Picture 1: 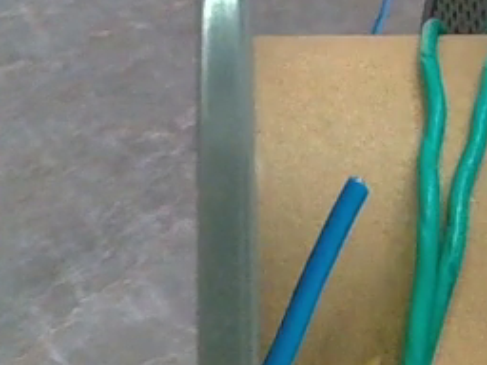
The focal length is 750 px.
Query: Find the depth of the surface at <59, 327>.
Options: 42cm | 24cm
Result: 42cm
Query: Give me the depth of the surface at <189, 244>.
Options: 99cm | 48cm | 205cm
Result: 48cm
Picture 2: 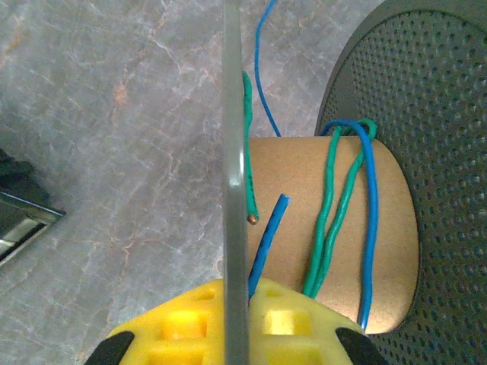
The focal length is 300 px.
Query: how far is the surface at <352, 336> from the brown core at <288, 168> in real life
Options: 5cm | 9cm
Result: 9cm
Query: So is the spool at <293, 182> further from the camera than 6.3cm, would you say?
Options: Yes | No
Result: Yes
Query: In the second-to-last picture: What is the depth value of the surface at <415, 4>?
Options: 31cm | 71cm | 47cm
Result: 71cm
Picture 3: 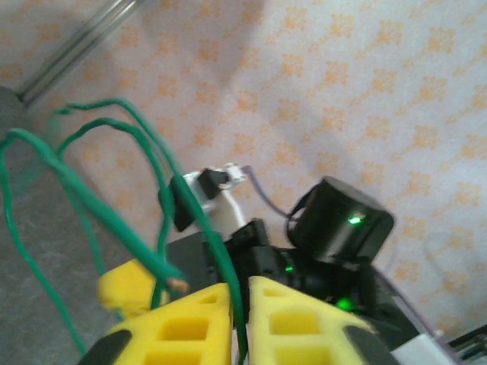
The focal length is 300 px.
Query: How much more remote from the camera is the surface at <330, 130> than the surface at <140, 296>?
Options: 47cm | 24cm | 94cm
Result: 47cm
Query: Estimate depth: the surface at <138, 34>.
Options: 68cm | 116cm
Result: 68cm
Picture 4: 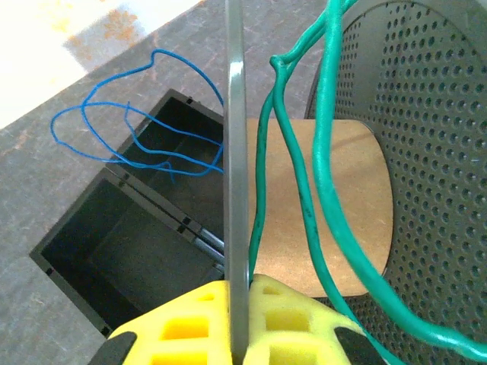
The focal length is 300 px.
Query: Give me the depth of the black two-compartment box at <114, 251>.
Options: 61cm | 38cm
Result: 38cm
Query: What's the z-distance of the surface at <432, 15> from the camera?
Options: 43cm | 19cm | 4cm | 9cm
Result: 9cm
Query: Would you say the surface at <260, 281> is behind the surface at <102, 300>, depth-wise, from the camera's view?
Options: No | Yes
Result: No
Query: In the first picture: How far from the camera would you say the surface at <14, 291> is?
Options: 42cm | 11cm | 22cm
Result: 42cm
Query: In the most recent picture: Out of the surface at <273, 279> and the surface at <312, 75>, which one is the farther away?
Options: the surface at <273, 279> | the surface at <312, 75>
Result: the surface at <312, 75>
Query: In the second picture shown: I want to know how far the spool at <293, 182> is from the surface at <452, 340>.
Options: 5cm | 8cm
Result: 8cm
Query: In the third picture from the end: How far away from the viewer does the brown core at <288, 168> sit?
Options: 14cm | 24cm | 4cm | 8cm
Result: 14cm
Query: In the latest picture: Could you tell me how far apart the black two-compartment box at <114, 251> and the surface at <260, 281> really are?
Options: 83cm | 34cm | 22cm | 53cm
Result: 34cm
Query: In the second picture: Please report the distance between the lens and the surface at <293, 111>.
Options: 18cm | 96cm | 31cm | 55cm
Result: 31cm
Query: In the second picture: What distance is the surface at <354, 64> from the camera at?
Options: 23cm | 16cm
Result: 16cm
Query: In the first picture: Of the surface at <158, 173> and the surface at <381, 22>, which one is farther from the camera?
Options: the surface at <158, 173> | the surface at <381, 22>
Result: the surface at <381, 22>
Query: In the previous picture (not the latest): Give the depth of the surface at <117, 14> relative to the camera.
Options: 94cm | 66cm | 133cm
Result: 66cm
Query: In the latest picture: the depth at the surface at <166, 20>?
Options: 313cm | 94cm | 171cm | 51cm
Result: 51cm
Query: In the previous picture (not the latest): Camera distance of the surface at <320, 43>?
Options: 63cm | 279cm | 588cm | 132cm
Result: 63cm
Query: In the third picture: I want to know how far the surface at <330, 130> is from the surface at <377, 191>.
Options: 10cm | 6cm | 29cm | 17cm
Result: 17cm
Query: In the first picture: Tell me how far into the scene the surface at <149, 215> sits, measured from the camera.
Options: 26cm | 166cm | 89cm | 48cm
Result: 48cm
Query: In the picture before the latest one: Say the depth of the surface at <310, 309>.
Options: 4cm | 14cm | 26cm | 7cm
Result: 7cm
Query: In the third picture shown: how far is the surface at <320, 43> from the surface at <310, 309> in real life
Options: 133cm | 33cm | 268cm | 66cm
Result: 66cm
